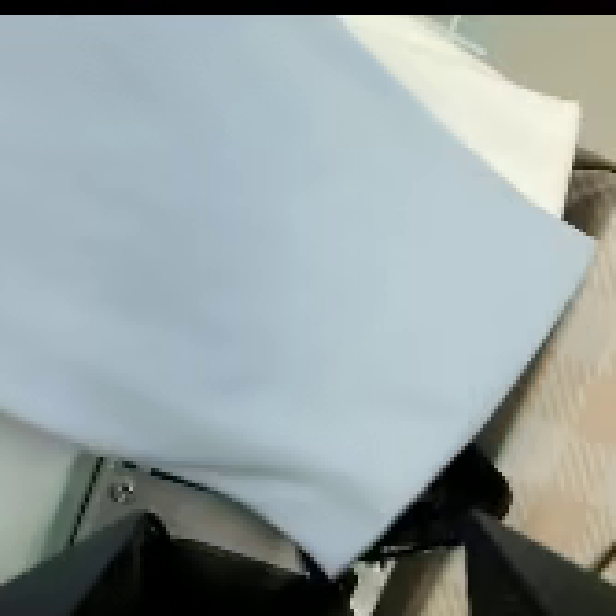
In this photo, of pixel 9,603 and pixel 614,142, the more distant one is pixel 614,142.
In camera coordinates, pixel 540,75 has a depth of 17.4 inches.
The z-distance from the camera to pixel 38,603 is 5.5 inches.
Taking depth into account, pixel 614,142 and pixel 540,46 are 2.6 inches apart.
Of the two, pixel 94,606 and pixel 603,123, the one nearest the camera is pixel 94,606.
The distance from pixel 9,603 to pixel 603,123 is 15.9 inches.
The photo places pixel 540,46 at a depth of 17.3 inches.
